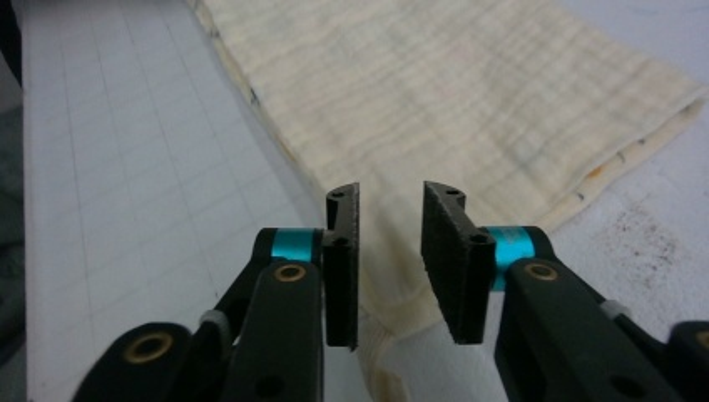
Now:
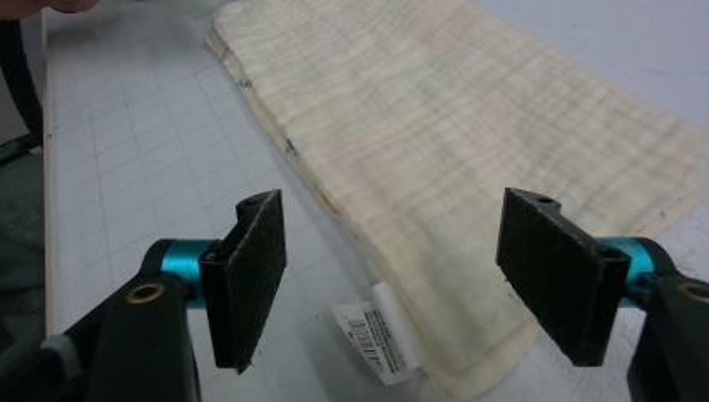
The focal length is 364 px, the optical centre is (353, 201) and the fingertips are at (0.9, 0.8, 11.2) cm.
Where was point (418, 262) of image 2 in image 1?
[367, 204]
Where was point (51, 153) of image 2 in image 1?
[27, 108]
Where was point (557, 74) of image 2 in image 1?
[530, 13]
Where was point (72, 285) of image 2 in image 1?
[45, 235]
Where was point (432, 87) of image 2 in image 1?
[401, 32]
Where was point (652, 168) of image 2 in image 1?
[612, 110]
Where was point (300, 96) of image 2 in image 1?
[267, 45]
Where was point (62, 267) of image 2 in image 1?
[37, 217]
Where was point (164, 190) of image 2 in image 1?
[134, 143]
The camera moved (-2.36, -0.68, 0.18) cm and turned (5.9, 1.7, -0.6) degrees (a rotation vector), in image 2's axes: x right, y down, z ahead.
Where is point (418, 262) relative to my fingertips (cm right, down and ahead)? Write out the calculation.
Same point in image 1: (367, 204)
Lens distortion: small
With the camera's turn undone = (367, 204) rotated by (-5.9, -1.7, 0.6) degrees = (356, 242)
Shift in x = 356 - 418 = -62 px
Pixels from centre = 356 - 353 = 3 px
Depth = (focal length * move right - pixels from centre * move ahead) / shift = (364 * (-2.36) - 3 * 0.18) / (-62) = (-859.04 - 0.54) / (-62) = -859.58 / (-62) = 13.9 cm
Right of the camera = (x - centre x) * depth / focal length = (418 - 353) * 13.9 / 364 = 2.5 cm
Down from the camera = (y - centre y) * depth / focal length = (262 - 201) * 13.9 / 364 = 2.3 cm
Offset = (right, down, depth) - fingertips = (2.5, 2.3, 13.9) - (0.9, 0.8, 11.2) = (1.6, 1.5, 2.7) cm
Would closing now pinch that exact spot? no
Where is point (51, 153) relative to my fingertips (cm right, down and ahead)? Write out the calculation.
Same point in image 1: (27, 108)
Lens distortion: small
With the camera's turn undone = (27, 108) rotated by (-5.9, -1.7, 0.6) degrees = (15, 142)
Shift in x = 15 - 51 = -36 px
Pixels from centre = 15 - 353 = -338 px
Depth = (focal length * move right - pixels from centre * move ahead) / shift = (364 * (-2.36) - (-338) * 0.18) / (-36) = (-859.04 - (-60.84)) / (-36) = -798.2 / (-36) = 22.2 cm
Right of the camera: about -18.6 cm
Down from the camera: about -3.0 cm
Offset = (right, down, depth) - fingertips = (-18.6, -3.0, 22.2) - (0.9, 0.8, 11.2) = (-19.5, -3.8, 11.0) cm
Would closing now pinch that exact spot? no
